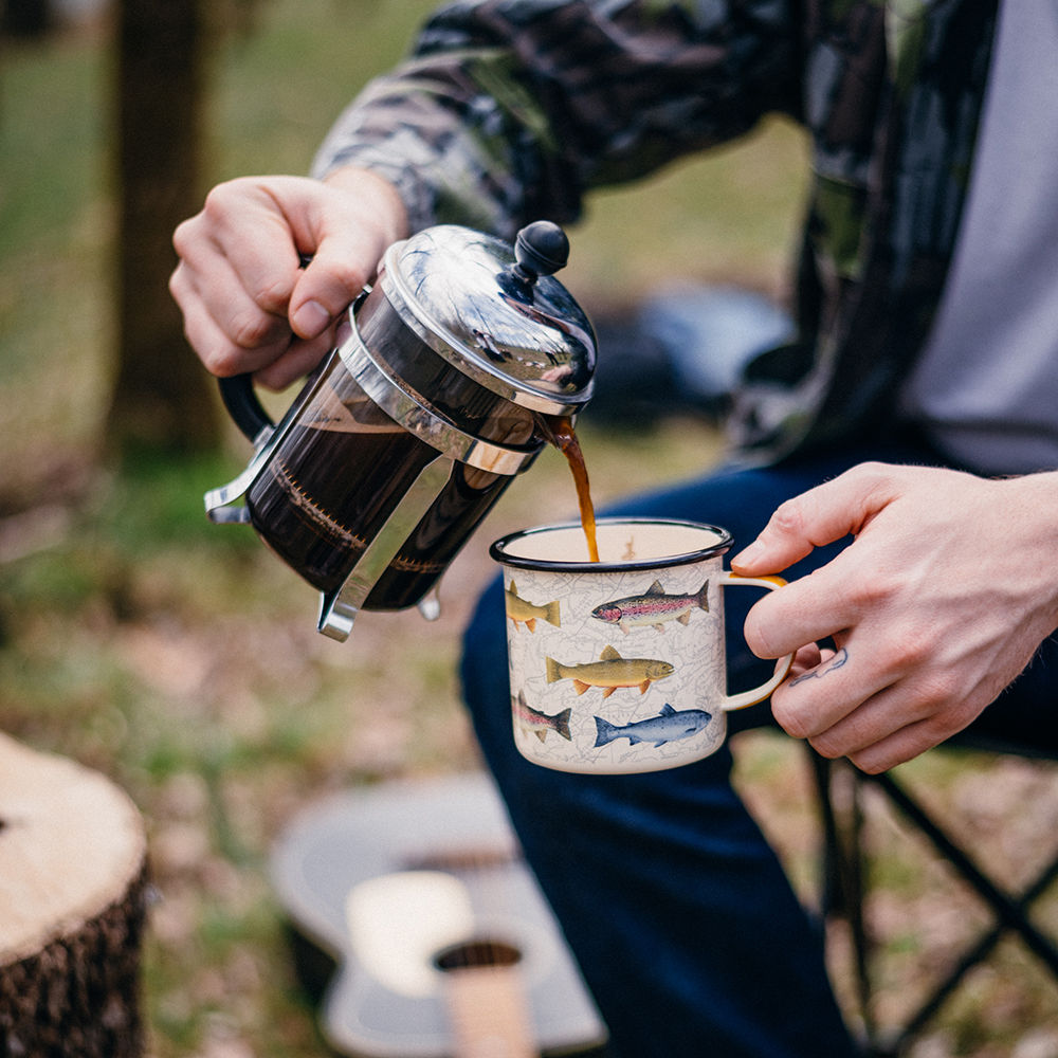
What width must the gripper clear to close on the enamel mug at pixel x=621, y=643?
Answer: The enamel mug at pixel x=621, y=643 measures 92 mm across.
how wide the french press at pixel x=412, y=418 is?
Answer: Width-wise, the french press at pixel x=412, y=418 comes in at 110 mm.
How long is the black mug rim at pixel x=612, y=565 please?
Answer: Measured end to end, the black mug rim at pixel x=612, y=565 is approximately 86 mm.
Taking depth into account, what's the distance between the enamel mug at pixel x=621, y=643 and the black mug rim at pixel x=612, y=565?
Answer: As the crow flies, the enamel mug at pixel x=621, y=643 to the black mug rim at pixel x=612, y=565 is 31 mm.
